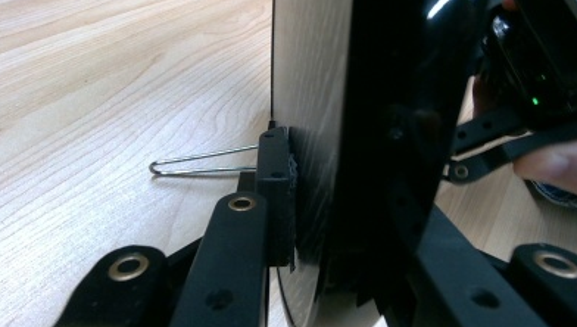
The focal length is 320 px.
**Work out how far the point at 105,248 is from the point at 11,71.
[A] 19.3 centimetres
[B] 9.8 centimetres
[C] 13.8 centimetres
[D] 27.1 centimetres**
C

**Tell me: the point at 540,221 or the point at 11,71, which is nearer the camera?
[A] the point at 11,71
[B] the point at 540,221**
A

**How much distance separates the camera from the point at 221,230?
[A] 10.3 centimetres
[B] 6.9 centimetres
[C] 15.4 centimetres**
B

